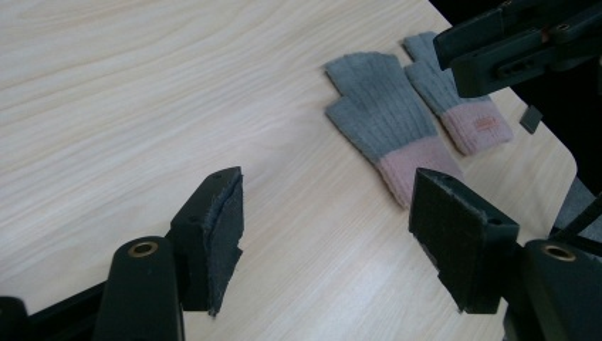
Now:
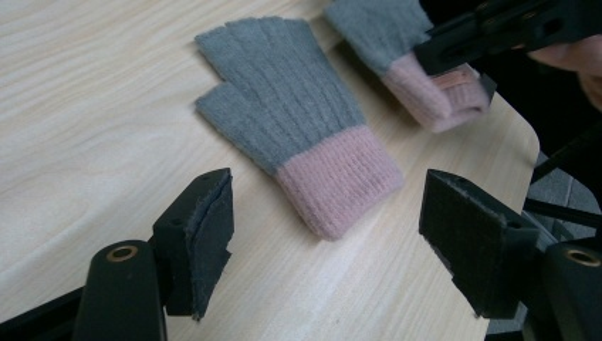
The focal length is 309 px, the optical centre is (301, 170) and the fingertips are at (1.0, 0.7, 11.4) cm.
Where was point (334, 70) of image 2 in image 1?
[415, 95]
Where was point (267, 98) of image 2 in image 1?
[372, 110]
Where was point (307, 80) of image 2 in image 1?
[397, 100]
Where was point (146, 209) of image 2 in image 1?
[297, 175]
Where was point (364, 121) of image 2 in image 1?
[437, 133]
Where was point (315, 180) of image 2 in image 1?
[405, 169]
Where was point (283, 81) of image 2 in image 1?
[382, 99]
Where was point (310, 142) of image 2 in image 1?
[400, 144]
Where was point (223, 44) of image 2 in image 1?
[342, 70]
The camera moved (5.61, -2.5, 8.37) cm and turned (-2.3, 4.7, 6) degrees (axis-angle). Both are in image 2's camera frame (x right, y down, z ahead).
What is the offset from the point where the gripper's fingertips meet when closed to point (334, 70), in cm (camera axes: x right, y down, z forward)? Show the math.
Match in image 1: (415, 95)
Lens distortion: small
Without the rotation = (415, 95) rotated by (2.3, -4.7, -6) degrees = (379, 74)
Disparity in x = 379 - 334 = 45 px
Pixels from centre = 379 - 301 = 78 px
Depth = (focal length × move right - pixels from centre × move ahead) / disparity = (309 × 5.61 - 78 × 8.37) / 45 = (1733.49 - 652.86) / 45 = 1080.63 / 45 = 24.0 cm
Right of the camera = (x - centre x) × depth / focal length = (334 - 301) × 24.0 / 309 = 2.6 cm
Down from the camera = (y - centre y) × depth / focal length = (70 - 170) × 24.0 / 309 = -7.8 cm
Offset = (right, down, depth) - fingertips = (2.6, -7.8, 24.0) - (1.0, 0.7, 11.4) = (1.6, -8.5, 12.6) cm
Between the fingers? no
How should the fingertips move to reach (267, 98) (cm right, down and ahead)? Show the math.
Match in image 1: (372, 110)
Lens distortion: small
Without the rotation = (372, 110) rotated by (2.3, -4.7, -6) degrees = (339, 92)
Disparity in x = 339 - 267 = 72 px
Pixels from centre = 339 - 301 = 38 px
Depth = (focal length × move right - pixels from centre × move ahead) / disparity = (309 × 5.61 - 38 × 8.37) / 72 = (1733.49 - 318.06) / 72 = 1415.43 / 72 = 19.7 cm
Right of the camera = (x - centre x) × depth / focal length = (267 - 301) × 19.7 / 309 = -2.2 cm
Down from the camera = (y - centre y) × depth / focal length = (98 - 170) × 19.7 / 309 = -4.6 cm
Offset = (right, down, depth) - fingertips = (-2.2, -4.6, 19.7) - (1.0, 0.7, 11.4) = (-3.2, -5.3, 8.3) cm
Between the fingers? no
